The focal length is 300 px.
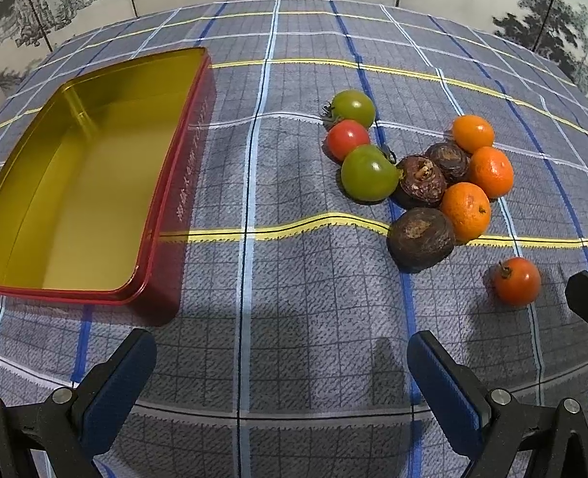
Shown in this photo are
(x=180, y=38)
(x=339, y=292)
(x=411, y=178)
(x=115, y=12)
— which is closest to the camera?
(x=339, y=292)

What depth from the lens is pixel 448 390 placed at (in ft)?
0.24

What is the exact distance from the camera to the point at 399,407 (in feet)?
0.42

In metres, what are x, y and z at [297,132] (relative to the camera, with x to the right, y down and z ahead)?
(0.003, -0.084, 0.228)

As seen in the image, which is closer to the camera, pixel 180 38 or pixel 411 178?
pixel 411 178

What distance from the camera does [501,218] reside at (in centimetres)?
19.4

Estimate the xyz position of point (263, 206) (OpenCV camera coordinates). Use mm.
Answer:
(-20, -21, 193)

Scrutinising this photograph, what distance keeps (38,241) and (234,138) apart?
0.610 ft

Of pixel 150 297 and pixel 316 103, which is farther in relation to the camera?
pixel 316 103

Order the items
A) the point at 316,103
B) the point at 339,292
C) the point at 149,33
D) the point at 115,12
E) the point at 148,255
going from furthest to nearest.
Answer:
the point at 115,12 > the point at 149,33 > the point at 316,103 > the point at 339,292 > the point at 148,255

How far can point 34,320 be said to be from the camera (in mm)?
145

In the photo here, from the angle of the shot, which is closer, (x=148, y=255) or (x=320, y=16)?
(x=148, y=255)

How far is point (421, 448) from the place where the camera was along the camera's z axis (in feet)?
0.38

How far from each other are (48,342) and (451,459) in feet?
0.85

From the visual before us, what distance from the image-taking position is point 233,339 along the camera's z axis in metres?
0.15

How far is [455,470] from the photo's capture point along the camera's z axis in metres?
0.11

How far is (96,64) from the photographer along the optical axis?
13.22 inches

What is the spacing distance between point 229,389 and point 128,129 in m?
0.24

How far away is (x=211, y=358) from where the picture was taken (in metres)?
0.14

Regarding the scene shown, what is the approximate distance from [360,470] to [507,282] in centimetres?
13.6

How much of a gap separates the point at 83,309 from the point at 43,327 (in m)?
0.07

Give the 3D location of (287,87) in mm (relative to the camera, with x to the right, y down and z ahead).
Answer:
(-5, -148, 266)

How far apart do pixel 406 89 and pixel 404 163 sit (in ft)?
0.47
